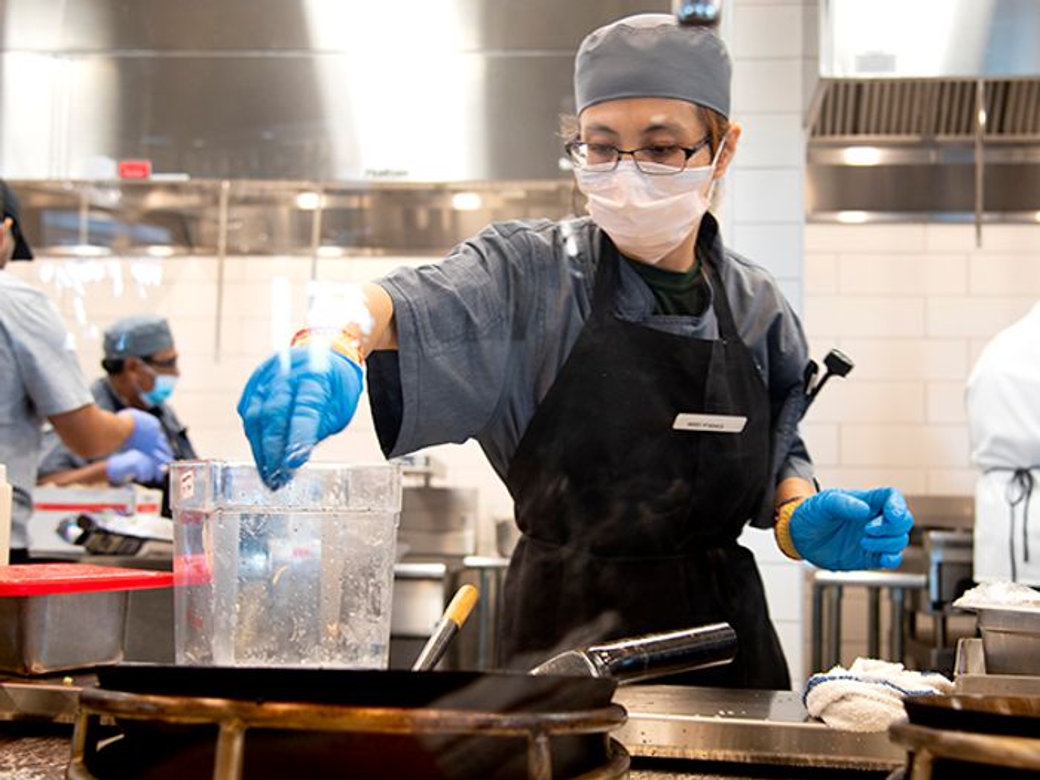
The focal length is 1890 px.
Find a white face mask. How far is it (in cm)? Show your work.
Pixel: (648, 207)
Edges: (589, 208), (710, 201)
Span in pixels = √((710 - 589)² + (208 - 201)²) = 121 px
Physical span ≈ 13.2 cm
Depth = focal length × physical span / span in pixels = 1890 × 13.2 / 121 = 206.2 cm
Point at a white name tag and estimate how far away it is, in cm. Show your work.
Pixel: (710, 424)
Edges: (673, 422), (746, 424)
Span in pixels = √((746 - 673)² + (424 - 422)²) = 73 px
Physical span ≈ 8.1 cm
Depth = focal length × physical span / span in pixels = 1890 × 8.1 / 73 = 209.7 cm
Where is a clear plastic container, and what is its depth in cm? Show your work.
Pixel: (283, 565)
Edges: (176, 565), (392, 565)
Span in pixels = 392 - 176 = 216 px
Physical span ≈ 19.3 cm
Depth = focal length × physical span / span in pixels = 1890 × 19.3 / 216 = 168.9 cm
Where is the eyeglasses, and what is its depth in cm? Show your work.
Pixel: (639, 156)
Edges: (568, 156), (707, 144)
Span in pixels = √((707 - 568)² + (156 - 144)²) = 140 px
Physical span ≈ 15.2 cm
Depth = focal length × physical span / span in pixels = 1890 × 15.2 / 140 = 205.2 cm
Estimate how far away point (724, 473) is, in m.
2.103
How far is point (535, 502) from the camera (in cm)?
208.2
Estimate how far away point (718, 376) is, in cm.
209.7
